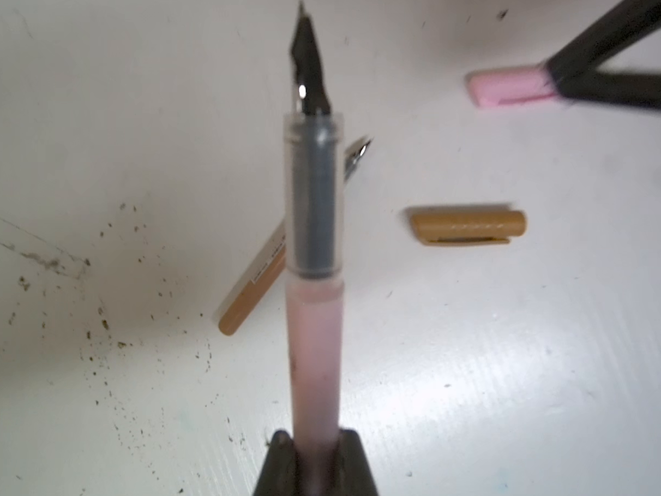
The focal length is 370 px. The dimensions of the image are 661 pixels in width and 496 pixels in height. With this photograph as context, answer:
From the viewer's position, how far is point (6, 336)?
19.0 cm

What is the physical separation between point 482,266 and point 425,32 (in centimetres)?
12.2

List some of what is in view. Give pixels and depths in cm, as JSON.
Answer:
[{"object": "brown pen", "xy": [253, 286], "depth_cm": 19.3}, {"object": "brown cap", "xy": [468, 227], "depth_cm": 19.2}, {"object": "pink pen", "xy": [314, 365], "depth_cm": 7.7}]

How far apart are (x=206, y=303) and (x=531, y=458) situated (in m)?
0.190

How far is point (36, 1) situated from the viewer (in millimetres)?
191

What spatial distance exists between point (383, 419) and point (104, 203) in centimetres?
18.6

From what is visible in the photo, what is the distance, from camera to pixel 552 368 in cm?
20.0

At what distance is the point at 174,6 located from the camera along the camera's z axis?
0.193 m

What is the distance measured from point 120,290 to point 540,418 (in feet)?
0.770

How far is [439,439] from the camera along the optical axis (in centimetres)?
19.8

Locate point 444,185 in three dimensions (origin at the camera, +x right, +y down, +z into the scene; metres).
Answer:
(0.061, -0.032, 0.198)

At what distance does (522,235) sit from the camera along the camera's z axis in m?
0.199

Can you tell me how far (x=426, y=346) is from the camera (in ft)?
0.649

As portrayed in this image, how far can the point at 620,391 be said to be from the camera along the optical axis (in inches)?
7.94

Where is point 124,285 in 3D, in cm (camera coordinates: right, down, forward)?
(-11.1, 1.9, 19.2)
